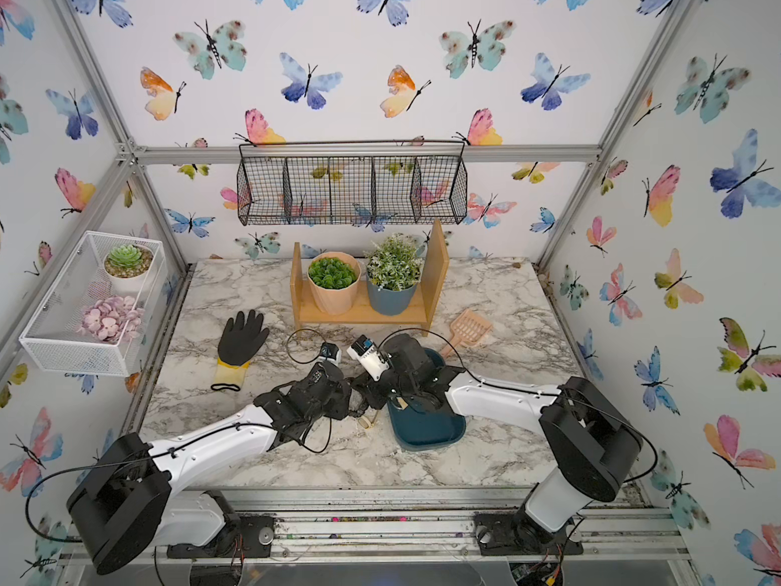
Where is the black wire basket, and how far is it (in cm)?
(428, 183), 99.6 cm
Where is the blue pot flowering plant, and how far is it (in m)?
(393, 266), 0.902 m
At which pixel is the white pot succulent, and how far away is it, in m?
(126, 268), 0.727 m
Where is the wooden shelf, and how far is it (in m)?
(439, 248), 0.856 m
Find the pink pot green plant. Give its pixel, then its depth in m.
(334, 278), 0.930 m
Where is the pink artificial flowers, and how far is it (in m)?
(114, 318), 0.639 m
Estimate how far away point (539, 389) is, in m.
0.526
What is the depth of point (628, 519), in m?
0.788
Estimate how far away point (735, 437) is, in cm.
64.2
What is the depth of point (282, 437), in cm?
59.3
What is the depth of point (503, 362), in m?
1.008
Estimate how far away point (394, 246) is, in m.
0.931
